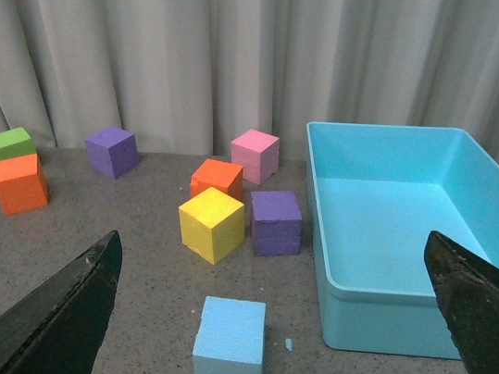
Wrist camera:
Question: Hit the teal bin at <386, 185> from its left side, as seen in the image: would it move toward the picture's middle?
A) yes B) no
Answer: B

Question: If the image were mistakenly rotated 180 degrees, which side of centre would the teal bin at <386, 185> land on, left or right?
A) right B) left
Answer: B

